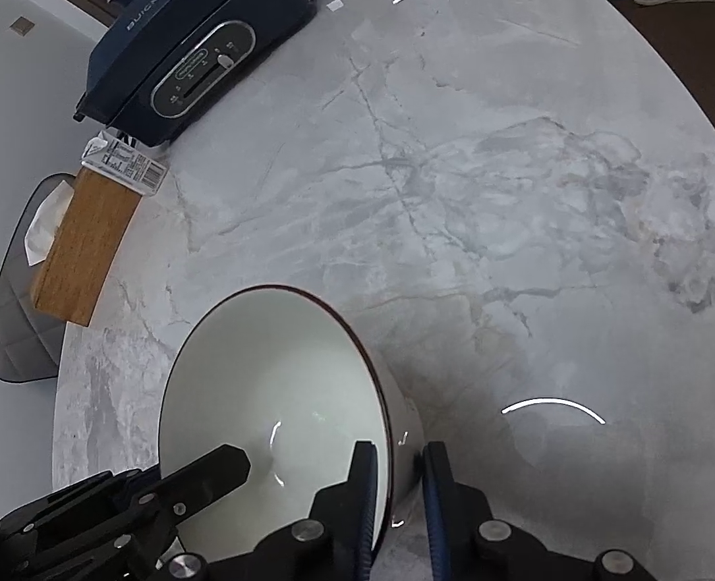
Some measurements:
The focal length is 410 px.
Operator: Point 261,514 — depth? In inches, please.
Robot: Roughly 6 in.
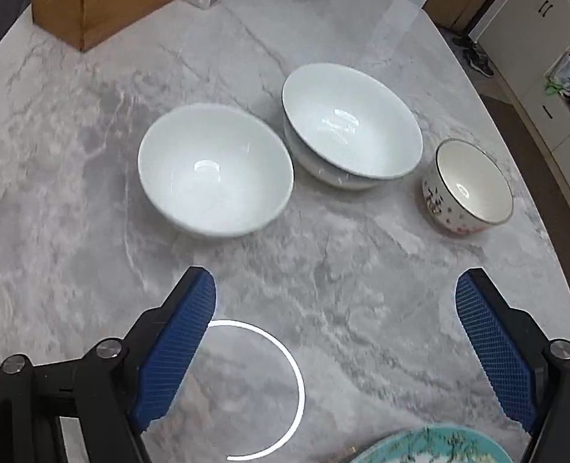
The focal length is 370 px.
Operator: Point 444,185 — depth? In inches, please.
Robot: Roughly 14 in.
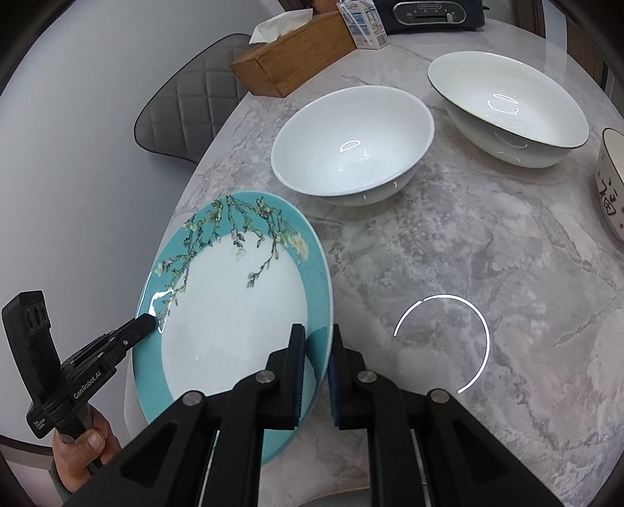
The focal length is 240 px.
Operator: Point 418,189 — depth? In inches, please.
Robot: Roughly 7 in.
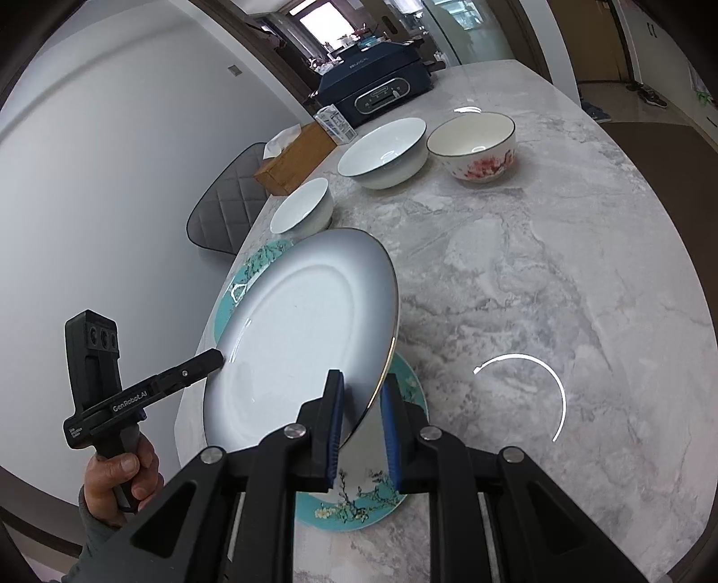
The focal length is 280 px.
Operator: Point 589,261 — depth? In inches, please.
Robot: Roughly 7 in.
